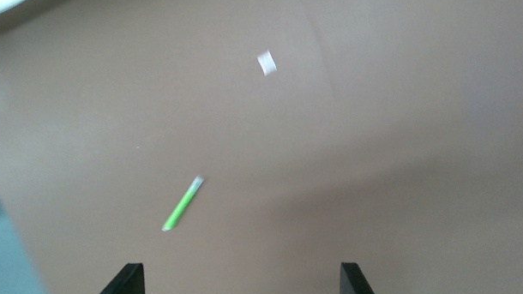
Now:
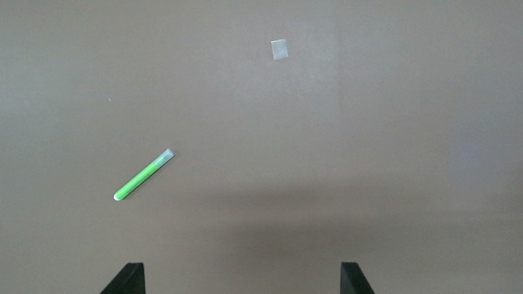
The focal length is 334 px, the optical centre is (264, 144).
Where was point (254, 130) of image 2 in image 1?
[264, 141]
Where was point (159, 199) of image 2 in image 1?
[202, 220]
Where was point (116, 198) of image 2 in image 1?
[164, 229]
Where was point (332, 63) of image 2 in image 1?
[317, 61]
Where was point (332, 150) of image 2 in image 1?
[340, 140]
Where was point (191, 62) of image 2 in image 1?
[194, 96]
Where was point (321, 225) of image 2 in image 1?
[349, 210]
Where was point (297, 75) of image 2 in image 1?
[289, 80]
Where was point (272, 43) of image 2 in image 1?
[258, 59]
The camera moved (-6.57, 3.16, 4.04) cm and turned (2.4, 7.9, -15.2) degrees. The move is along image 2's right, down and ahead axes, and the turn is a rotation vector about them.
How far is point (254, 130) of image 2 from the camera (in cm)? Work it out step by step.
Same point in image 1: (264, 141)
Lens distortion: small
Corrected for the turn = (264, 141) rotated by (-2.4, -7.9, 15.2) degrees = (217, 149)
Parallax in x = 217 - 254 = -37 px
Pixels from centre = 217 - 264 = -47 px
Depth = (focal length * move right - pixels from centre * move ahead) / parallax = (334 * (-6.57) - (-47) * 4.04) / (-37) = (-2194.38 - (-189.88)) / (-37) = -2004.5 / (-37) = 54.2 cm
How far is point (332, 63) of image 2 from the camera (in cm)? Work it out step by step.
Same point in image 1: (317, 61)
Lens distortion: small
Corrected for the turn = (317, 61) rotated by (-2.4, -7.9, 15.2) degrees = (288, 87)
Parallax in x = 288 - 332 = -44 px
Pixels from centre = 288 - 264 = 24 px
Depth = (focal length * move right - pixels from centre * move ahead) / parallax = (334 * (-6.57) - 24 * 4.04) / (-44) = (-2194.38 - 96.96) / (-44) = -2291.34 / (-44) = 52.1 cm
